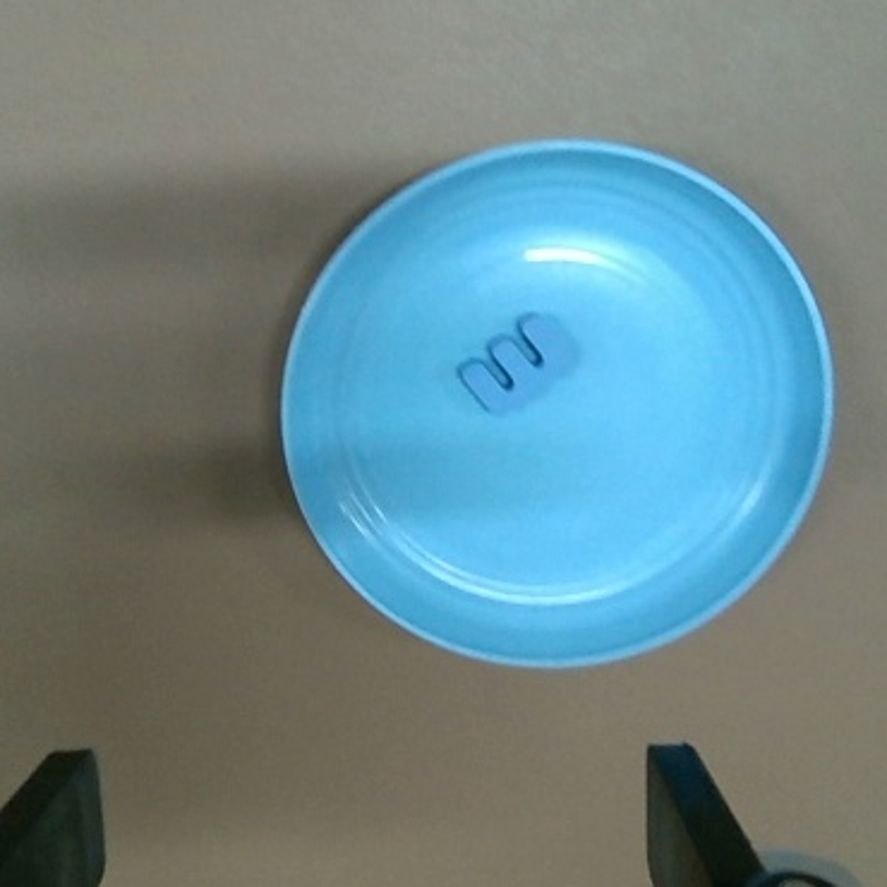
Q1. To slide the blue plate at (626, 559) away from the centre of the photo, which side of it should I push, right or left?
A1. Left.

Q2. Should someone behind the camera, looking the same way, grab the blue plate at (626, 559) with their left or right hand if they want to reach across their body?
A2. Left.

